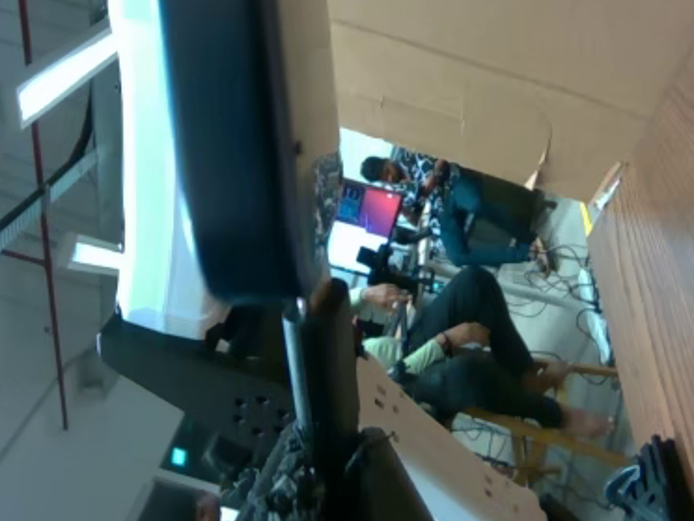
How far back from the lens is the point at [402, 51]?
0.91 m

Depth-wise, the point at [536, 267] or the point at [232, 323]: which comes first?
The point at [232, 323]

Please report the distance between the lens and the point at [12, 352].
4.00 m

Depth reading at the point at [38, 346]?
4.25 m

Give the depth of the point at [435, 14] relative to the camera.
0.86 m

Tell me how far into the scene the point at [96, 2] sits, measured from the camera.
3.47 m

